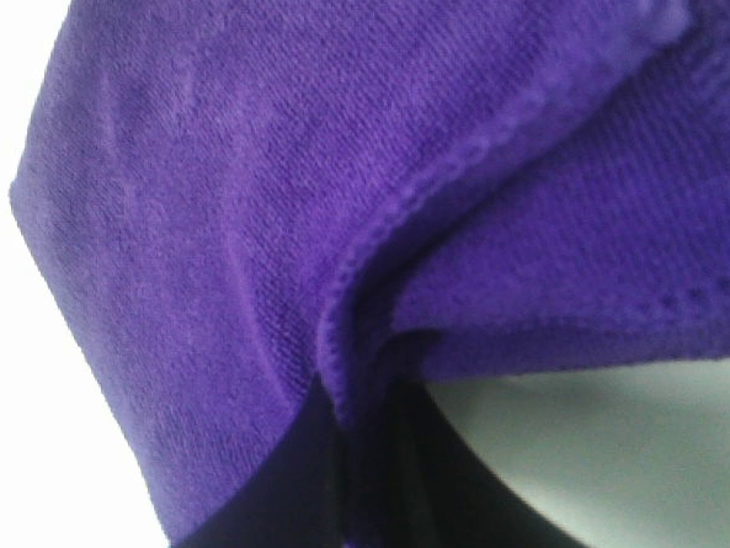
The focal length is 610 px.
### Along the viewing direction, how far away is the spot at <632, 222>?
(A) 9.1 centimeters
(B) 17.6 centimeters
(A) 9.1 centimeters

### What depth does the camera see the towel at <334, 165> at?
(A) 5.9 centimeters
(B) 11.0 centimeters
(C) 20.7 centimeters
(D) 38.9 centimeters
(B) 11.0 centimeters

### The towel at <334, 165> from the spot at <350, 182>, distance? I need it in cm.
0.5 centimeters

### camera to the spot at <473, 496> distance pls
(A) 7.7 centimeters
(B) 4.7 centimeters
(A) 7.7 centimeters

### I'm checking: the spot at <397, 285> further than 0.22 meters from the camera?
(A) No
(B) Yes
(A) No

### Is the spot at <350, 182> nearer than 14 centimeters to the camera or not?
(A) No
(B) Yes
(B) Yes

